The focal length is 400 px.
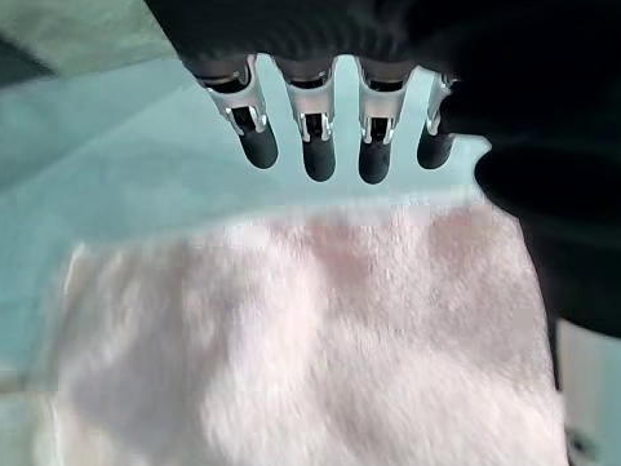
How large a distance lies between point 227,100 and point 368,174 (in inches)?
2.86

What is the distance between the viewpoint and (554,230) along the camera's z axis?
6.0cm

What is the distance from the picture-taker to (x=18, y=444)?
0.284m

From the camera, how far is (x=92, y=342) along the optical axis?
11.09 inches

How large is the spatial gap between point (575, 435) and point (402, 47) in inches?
3.48

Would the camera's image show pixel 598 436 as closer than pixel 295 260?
Yes

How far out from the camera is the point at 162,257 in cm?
27.9

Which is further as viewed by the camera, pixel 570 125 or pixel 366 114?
pixel 366 114

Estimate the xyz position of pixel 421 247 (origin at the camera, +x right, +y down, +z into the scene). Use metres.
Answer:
(0.064, 0.008, 0.226)

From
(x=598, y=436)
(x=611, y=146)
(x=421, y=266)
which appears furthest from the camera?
(x=421, y=266)

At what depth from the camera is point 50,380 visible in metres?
0.285

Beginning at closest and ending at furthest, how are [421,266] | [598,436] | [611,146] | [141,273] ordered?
[611,146] → [598,436] → [421,266] → [141,273]

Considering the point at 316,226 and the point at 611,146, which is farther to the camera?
the point at 316,226

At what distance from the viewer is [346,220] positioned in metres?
0.245

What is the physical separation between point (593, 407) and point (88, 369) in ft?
0.949

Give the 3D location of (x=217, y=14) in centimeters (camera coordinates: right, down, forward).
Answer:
(-1.8, -4.2, 8.0)

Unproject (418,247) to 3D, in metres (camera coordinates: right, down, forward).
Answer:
(0.063, 0.008, 0.227)

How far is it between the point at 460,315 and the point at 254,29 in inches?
7.01

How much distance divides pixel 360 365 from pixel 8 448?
240 millimetres

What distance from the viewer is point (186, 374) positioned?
0.253 m

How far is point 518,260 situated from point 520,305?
0.080 feet

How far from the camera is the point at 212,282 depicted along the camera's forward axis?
26.0cm

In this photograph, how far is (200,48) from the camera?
0.305ft
